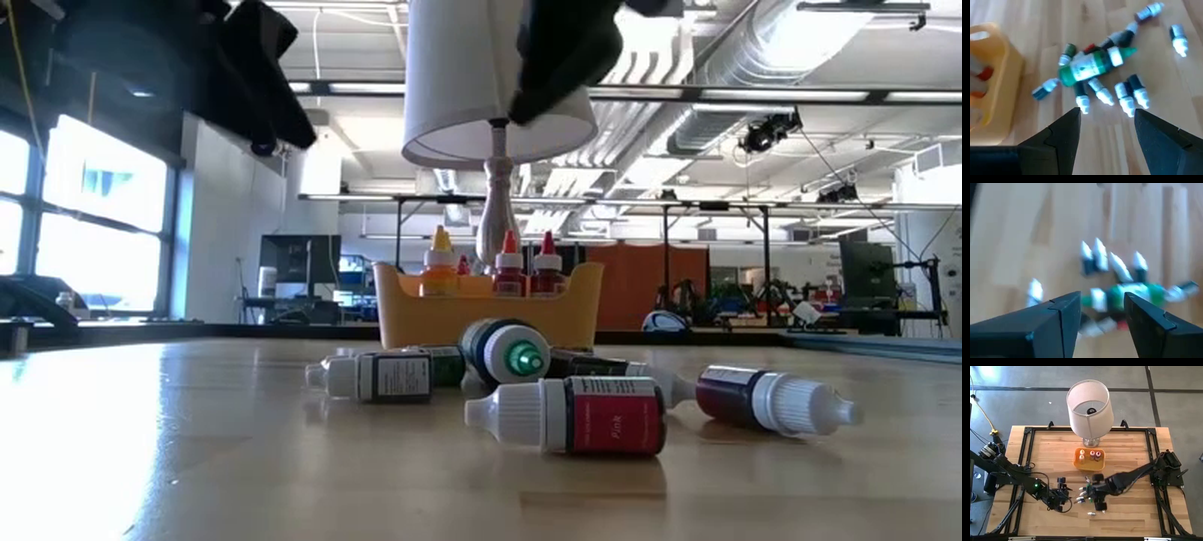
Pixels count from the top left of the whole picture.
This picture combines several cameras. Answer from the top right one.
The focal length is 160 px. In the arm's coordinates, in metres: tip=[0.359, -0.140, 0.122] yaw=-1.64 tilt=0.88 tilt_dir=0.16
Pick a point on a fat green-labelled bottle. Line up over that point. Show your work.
Fat green-labelled bottle: pixel (1090, 68)
Spot straight below the gripper: (1127, 143)
Error right in the picture ≈ -0.041 m
Error up in the picture ≈ 0.104 m
Picture right, in the arm's axes = (cos(yaw), sin(yaw)) = (cos(-1.64), sin(-1.64)) = (-0.069, -0.998)
Picture up, in the arm's axes = (-sin(yaw), cos(yaw)) = (0.998, -0.069)
Move = error right × picture right + error up × picture up = -0.041 × (-0.069, -0.998) + 0.104 × (0.998, -0.069) = (0.107, 0.034) m
New position = tip + move = (0.359, -0.140) + (0.107, 0.034) = (0.466, -0.106) m
Distance to move = √(0.107² + 0.034²) = 0.112 m
Lined up before moving (within 0.02 m)? 0.112 ≥ 0.02, so no
